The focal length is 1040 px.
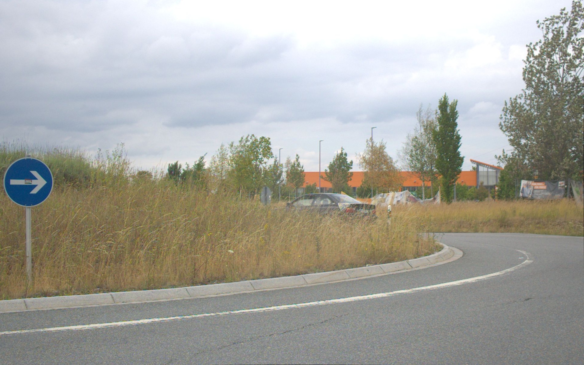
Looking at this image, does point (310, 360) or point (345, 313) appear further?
point (345, 313)

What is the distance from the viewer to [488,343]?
29.6 ft

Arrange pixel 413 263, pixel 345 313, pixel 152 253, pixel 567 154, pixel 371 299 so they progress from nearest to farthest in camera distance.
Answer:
pixel 345 313
pixel 371 299
pixel 152 253
pixel 413 263
pixel 567 154

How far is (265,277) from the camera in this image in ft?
44.6

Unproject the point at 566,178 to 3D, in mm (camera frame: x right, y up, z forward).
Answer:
(13937, 31, 52599)

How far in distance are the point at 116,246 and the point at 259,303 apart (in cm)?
420

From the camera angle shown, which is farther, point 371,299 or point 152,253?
point 152,253

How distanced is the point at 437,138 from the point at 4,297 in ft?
185

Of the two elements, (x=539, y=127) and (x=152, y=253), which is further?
(x=539, y=127)

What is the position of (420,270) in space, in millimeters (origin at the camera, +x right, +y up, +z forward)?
(1996, -1389, 15958)

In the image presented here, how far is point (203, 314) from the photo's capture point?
424 inches

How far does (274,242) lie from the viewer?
58.0ft

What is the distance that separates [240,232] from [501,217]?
2476 cm

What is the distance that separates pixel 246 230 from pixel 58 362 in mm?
9371

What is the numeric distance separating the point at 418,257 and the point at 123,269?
621cm

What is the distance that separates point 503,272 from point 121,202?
6.66m

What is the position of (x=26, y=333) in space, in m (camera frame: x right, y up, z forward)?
(-2.41, -1.40, 9.53)

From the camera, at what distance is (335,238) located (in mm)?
17942

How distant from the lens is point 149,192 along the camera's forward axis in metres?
19.8

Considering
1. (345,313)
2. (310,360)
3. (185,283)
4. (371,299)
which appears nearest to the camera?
(310,360)

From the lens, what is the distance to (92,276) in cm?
1266

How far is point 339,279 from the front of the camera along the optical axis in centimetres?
1410

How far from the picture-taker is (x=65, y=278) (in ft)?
40.5
